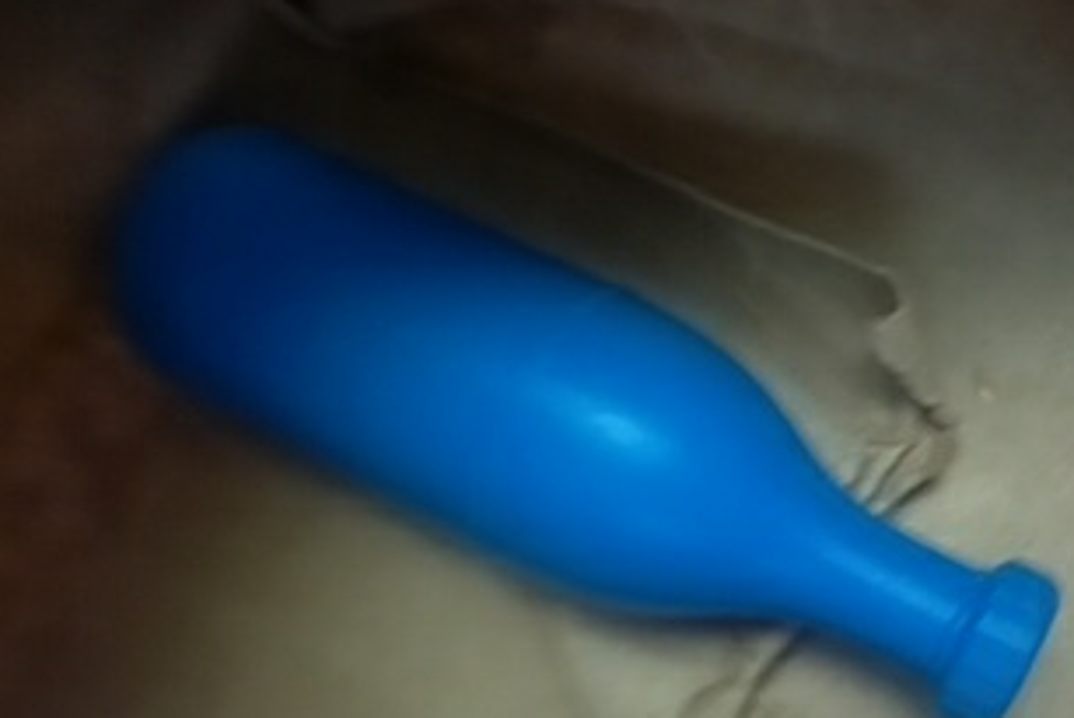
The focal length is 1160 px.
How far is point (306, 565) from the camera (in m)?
0.151
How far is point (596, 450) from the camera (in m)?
0.121
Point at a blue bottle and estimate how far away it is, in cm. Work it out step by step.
Location: (467, 376)
Endpoints: (128, 206), (1032, 659)
Size in the image = √((1032 - 128)² + (659 - 206)²) = 1011 px
True size ≈ 11.4 cm
Depth = focal length · true size / size in the image = 1160 · 11.4 / 1011 = 13.1 cm
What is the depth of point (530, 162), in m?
0.151
